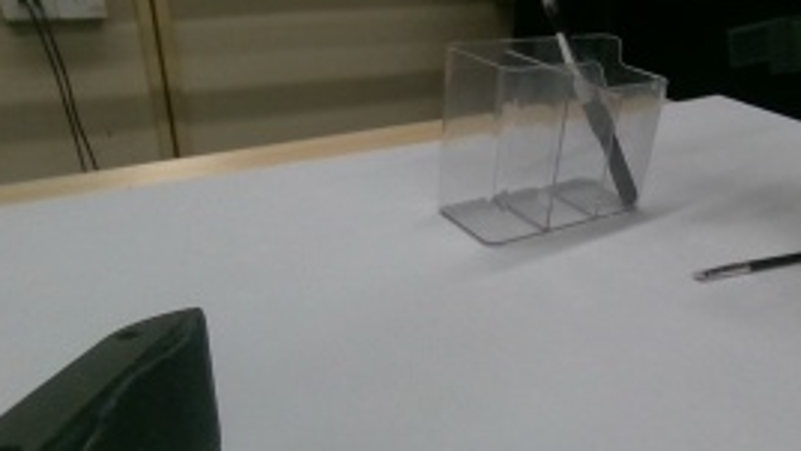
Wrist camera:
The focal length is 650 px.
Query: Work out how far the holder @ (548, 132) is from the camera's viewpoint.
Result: Roughly 351 millimetres
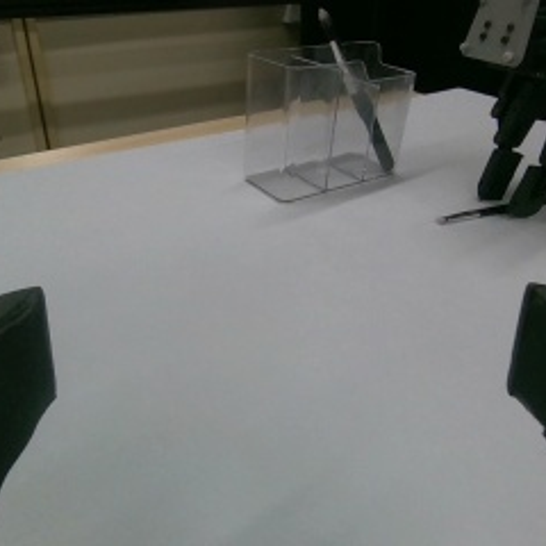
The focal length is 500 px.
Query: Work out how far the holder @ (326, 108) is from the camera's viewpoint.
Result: Roughly 355 millimetres
